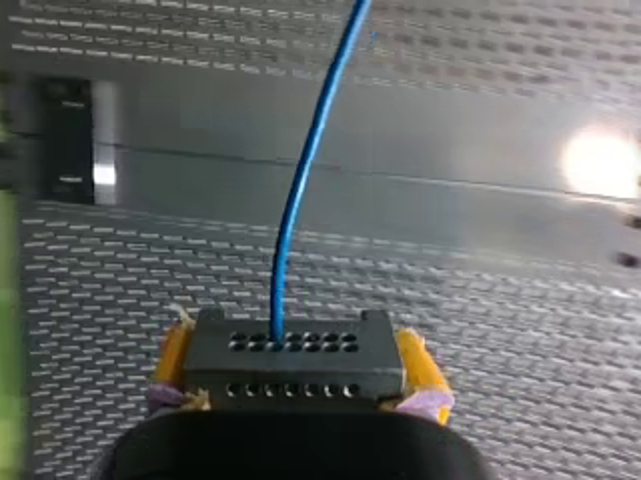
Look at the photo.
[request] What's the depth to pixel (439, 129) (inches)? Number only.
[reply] 18.2
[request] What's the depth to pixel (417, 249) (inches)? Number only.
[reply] 19.0
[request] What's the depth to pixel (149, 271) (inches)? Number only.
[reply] 19.7
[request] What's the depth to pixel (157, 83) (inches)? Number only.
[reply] 18.4
